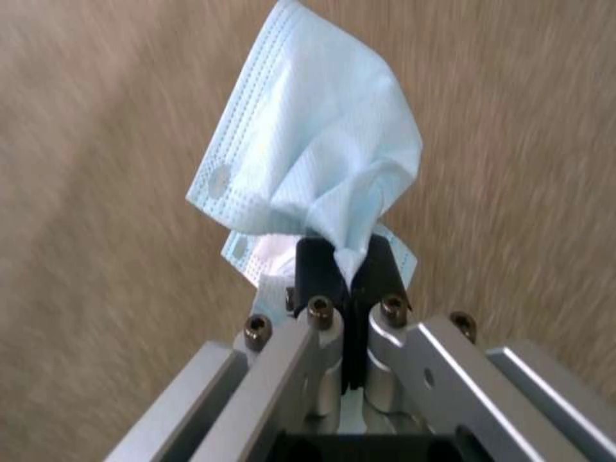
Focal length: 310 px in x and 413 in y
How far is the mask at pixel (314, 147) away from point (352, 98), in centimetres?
Around 2.3 centimetres.
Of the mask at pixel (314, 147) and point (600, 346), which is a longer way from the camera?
Point (600, 346).
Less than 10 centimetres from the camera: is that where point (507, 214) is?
No.
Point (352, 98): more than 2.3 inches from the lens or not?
Yes.
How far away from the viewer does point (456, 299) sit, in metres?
Around 0.169 metres.
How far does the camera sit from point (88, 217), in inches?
Around 8.3 inches.
